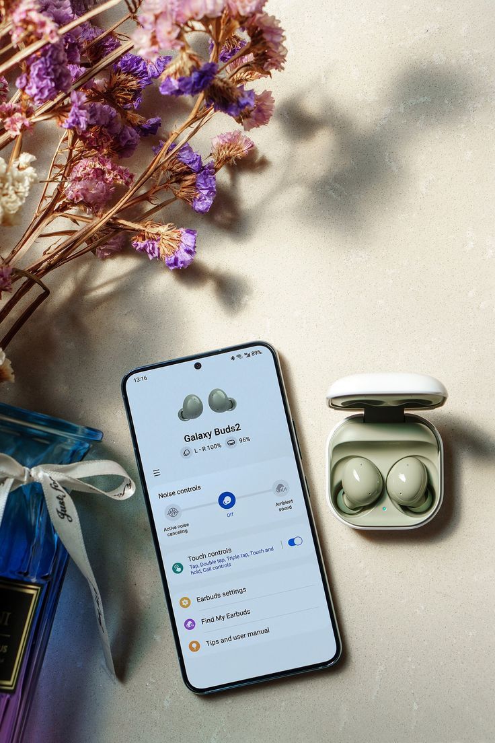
Width-wise, the smartphone comes in at 7 cm.
Width-wise, the green earbud at (409, 484) comes in at 2 cm.
Width-wise, the earbud charging case comes in at 5 cm.
